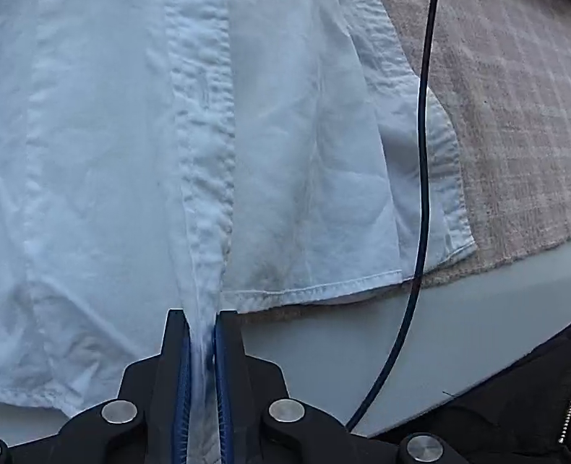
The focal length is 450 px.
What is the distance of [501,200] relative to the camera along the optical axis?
0.279 m

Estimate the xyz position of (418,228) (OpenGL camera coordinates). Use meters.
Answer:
(0.073, 0.001, -0.235)

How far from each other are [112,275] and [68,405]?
0.173 ft

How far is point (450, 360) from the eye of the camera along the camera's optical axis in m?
0.237

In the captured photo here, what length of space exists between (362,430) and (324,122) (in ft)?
0.500

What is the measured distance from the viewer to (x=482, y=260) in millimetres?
260

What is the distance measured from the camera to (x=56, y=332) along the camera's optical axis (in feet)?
0.445

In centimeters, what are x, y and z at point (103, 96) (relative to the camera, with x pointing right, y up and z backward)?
(-6.6, 5.0, -14.8)

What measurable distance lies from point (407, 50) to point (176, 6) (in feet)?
0.599

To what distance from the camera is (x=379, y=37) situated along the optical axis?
0.819ft

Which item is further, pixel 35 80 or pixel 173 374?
pixel 35 80

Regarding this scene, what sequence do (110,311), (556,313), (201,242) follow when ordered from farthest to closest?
(556,313), (110,311), (201,242)

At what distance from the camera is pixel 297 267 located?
193mm

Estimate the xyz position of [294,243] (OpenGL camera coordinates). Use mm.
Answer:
(4, -5, -189)

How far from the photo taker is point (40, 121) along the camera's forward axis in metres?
0.143

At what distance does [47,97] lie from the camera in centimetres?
14.5

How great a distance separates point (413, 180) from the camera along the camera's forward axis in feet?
0.787

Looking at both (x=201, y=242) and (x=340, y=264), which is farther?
(x=340, y=264)

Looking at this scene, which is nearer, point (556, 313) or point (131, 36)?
point (131, 36)

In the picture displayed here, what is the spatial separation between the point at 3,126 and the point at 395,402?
22.2 centimetres

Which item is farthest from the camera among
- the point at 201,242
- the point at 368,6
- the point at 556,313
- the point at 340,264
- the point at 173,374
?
the point at 556,313

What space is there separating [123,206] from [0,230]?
0.048 metres

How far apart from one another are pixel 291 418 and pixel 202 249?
0.180 feet
